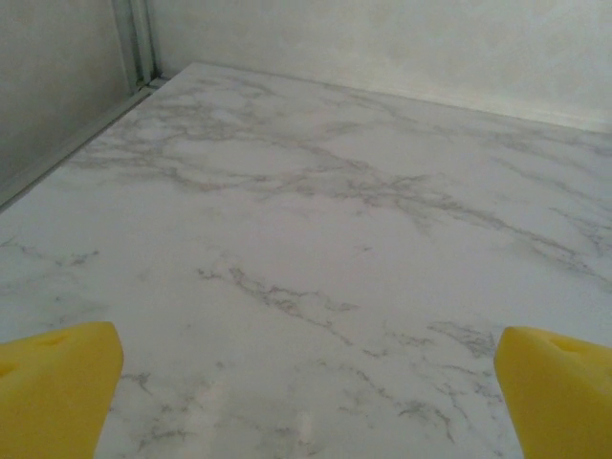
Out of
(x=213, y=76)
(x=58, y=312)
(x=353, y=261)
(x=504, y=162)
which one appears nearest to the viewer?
(x=58, y=312)

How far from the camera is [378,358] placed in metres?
0.20

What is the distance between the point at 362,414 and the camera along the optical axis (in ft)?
0.57

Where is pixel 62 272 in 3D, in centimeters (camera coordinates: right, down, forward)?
(-14.0, 2.6, 21.5)

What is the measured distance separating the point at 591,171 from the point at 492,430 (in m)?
0.32

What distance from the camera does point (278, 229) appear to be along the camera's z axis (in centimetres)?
26.1

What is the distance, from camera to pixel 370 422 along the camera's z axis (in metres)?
0.17

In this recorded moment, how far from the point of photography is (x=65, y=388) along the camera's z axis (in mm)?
75

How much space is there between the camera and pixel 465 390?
0.612ft

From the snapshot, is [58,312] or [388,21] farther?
[388,21]

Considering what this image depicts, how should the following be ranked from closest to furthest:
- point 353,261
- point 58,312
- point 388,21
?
point 58,312
point 353,261
point 388,21

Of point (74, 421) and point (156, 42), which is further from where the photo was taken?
point (156, 42)

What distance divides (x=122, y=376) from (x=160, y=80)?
1.316 feet

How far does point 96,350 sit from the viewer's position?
0.08 metres

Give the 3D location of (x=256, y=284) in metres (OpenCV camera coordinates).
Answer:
(-0.029, 0.034, 0.223)

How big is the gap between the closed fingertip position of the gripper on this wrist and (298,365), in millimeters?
100

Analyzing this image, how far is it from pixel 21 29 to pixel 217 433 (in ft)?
1.20

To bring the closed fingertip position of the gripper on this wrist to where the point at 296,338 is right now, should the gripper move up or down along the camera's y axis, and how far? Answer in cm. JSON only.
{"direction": "down", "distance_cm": 2.9}

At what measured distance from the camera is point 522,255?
267 mm

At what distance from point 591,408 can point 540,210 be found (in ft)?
0.96

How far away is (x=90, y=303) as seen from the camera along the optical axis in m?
0.20

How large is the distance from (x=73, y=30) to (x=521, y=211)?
45.5 cm

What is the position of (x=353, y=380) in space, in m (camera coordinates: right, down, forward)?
(0.024, 0.075, 0.185)

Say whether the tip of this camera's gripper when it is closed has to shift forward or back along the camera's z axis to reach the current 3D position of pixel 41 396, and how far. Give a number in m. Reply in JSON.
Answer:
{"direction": "back", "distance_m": 0.027}

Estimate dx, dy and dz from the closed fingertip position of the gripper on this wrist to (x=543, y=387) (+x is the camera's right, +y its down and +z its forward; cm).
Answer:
(4.8, 0.3, -1.9)

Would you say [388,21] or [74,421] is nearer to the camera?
[74,421]

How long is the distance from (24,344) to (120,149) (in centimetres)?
27.2
